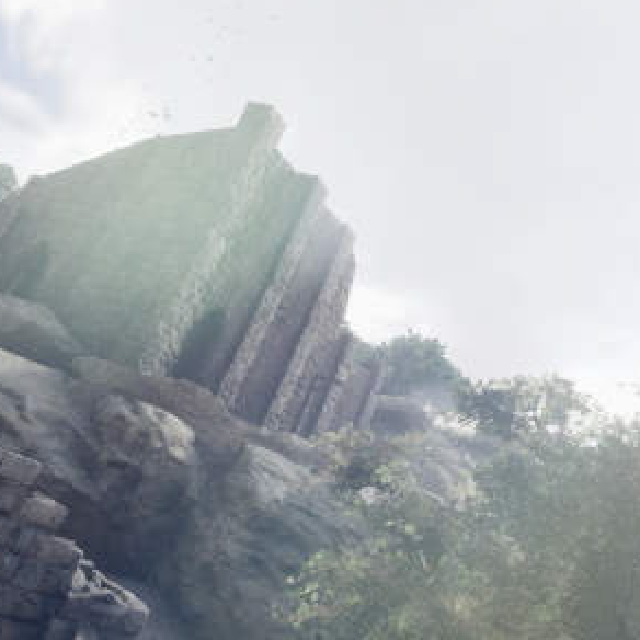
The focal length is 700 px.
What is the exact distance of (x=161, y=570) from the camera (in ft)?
66.3

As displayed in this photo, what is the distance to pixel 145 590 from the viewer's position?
1974 centimetres

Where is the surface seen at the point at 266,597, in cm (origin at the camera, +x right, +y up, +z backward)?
(-109, -666, -1877)

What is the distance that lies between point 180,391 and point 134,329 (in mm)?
4951

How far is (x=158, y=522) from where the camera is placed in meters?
20.5

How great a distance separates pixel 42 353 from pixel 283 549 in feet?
35.3

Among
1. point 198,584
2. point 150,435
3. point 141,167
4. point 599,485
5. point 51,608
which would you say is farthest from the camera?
point 141,167

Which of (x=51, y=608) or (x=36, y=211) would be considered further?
(x=36, y=211)

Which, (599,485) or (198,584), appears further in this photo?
(198,584)

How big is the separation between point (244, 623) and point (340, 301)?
73.6ft

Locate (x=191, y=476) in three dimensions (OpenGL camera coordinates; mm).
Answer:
(-3251, -4128, -20934)

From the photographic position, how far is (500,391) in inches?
394

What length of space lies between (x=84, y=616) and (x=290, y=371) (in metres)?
23.0

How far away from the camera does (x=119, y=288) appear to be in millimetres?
28821

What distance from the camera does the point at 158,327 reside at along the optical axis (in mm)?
26976

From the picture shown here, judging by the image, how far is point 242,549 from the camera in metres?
19.1

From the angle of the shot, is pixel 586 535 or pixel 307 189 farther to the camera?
pixel 307 189

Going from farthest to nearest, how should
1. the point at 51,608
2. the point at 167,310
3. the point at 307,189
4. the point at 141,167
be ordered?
the point at 307,189
the point at 141,167
the point at 167,310
the point at 51,608

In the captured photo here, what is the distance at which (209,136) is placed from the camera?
1207 inches

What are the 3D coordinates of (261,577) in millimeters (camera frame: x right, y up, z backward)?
(-1228, -6345, -19221)

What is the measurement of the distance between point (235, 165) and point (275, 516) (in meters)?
14.8

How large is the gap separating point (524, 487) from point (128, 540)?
43.4ft

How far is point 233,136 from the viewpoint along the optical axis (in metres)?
29.7
